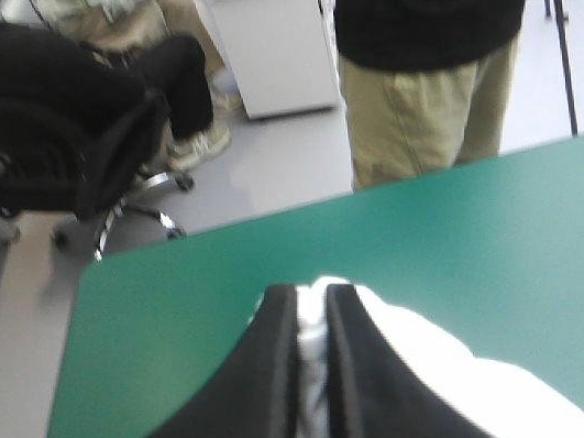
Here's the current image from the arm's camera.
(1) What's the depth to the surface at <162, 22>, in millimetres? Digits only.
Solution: 2122
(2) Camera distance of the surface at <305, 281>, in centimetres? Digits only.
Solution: 70.1
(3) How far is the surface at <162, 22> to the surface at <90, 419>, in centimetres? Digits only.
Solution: 181.4
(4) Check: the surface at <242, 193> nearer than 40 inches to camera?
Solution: no
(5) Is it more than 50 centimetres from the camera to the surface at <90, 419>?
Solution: yes
